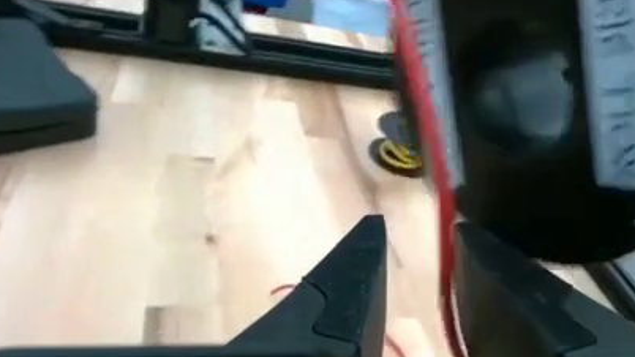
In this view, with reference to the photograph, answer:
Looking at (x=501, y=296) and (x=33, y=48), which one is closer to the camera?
(x=501, y=296)

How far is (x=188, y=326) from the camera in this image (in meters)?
0.316

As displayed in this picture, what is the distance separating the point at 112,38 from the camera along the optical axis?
1.790 feet

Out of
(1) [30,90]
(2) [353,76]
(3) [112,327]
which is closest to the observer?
(3) [112,327]

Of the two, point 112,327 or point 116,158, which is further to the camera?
point 116,158

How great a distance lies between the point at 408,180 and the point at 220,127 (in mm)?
186

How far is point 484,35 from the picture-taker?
93 millimetres

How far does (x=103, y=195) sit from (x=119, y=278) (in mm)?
82

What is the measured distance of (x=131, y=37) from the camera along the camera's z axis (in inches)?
21.87

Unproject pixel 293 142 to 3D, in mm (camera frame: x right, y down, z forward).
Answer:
(-22, -35, 497)

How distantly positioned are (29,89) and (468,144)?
0.400 meters

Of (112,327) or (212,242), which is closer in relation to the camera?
(112,327)

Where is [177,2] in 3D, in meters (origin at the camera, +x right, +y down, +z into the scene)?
(-0.144, -0.184, 0.540)

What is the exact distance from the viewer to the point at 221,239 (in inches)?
14.86

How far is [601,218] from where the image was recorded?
0.260 feet

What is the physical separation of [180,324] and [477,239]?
0.260m

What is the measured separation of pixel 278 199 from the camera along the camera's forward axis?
42.6cm

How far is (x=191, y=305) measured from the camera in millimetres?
329

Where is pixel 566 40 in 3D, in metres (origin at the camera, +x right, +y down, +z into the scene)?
(0.040, -0.022, 0.078)

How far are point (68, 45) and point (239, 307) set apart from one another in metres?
0.361

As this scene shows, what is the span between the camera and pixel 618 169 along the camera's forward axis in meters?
0.074

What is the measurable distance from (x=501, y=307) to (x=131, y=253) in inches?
12.36

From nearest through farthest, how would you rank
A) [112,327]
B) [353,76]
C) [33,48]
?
1. [112,327]
2. [33,48]
3. [353,76]
